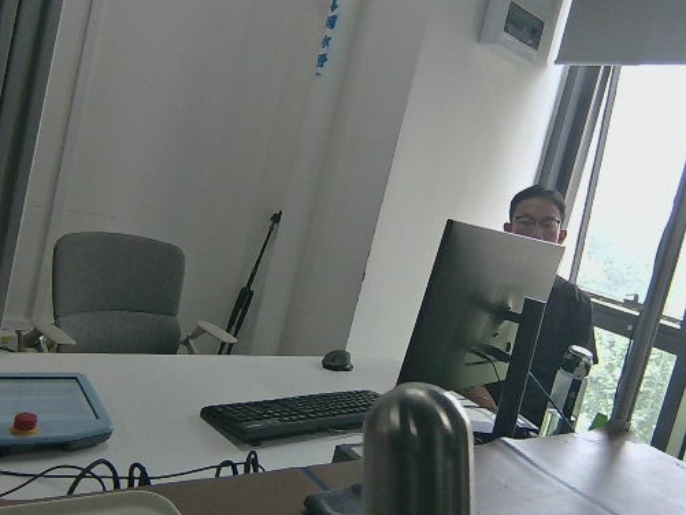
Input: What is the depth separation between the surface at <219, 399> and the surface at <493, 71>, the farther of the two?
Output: About 4.8 feet
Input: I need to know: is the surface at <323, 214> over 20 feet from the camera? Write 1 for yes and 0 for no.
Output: 0
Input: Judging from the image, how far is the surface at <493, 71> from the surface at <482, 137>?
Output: About 0.9 feet
